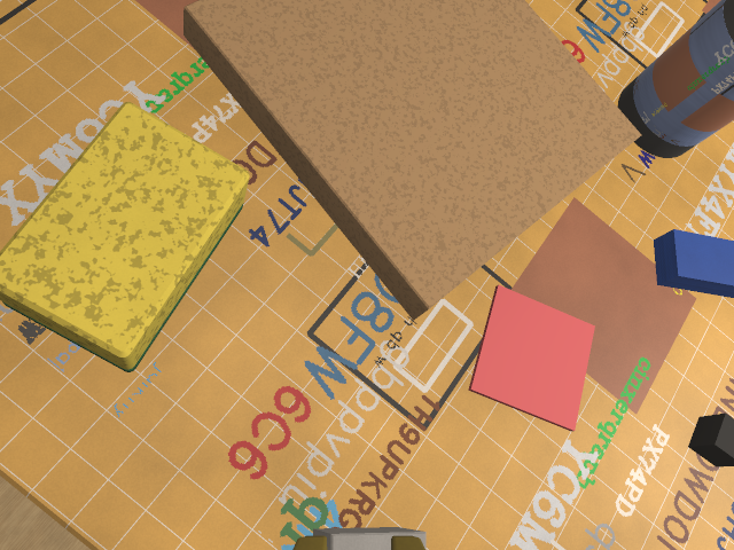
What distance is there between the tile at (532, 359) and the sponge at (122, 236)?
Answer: 20.1 cm.
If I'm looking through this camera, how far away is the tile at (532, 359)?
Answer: 32.6 cm.
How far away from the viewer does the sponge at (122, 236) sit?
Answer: 25.7 cm.
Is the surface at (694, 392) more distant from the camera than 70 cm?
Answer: No.
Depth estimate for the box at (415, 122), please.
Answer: 32.7 cm.
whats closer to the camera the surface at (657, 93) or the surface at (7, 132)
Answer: The surface at (7, 132).
